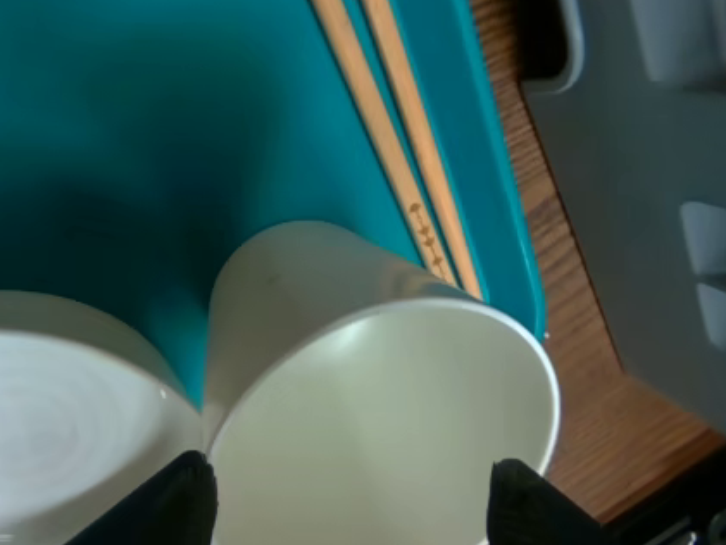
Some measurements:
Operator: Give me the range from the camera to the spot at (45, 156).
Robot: 14.7 centimeters.
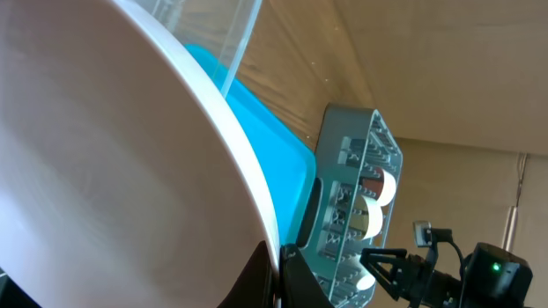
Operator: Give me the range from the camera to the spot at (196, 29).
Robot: 31.2 centimeters.
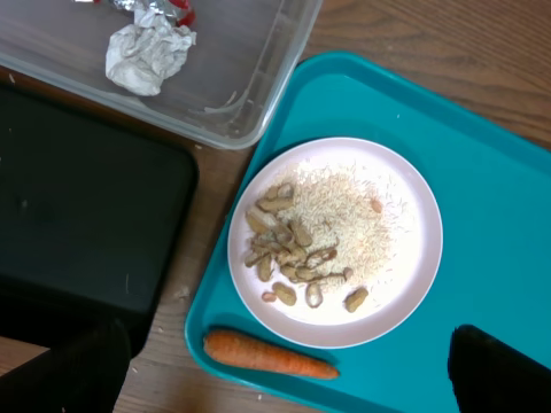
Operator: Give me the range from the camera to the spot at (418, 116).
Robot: 32.1 centimeters.
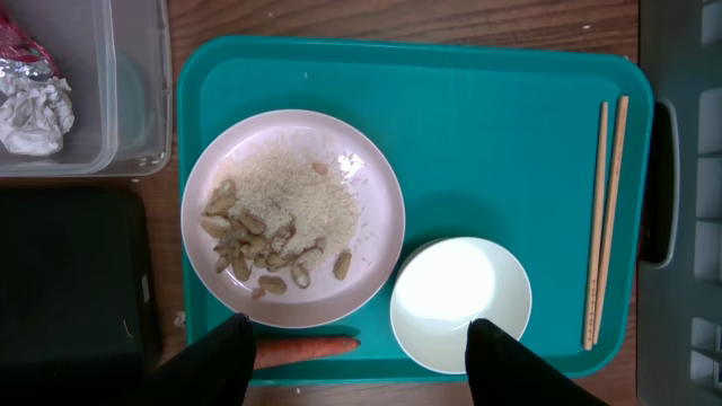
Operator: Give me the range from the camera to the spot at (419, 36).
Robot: 31.7 centimeters.
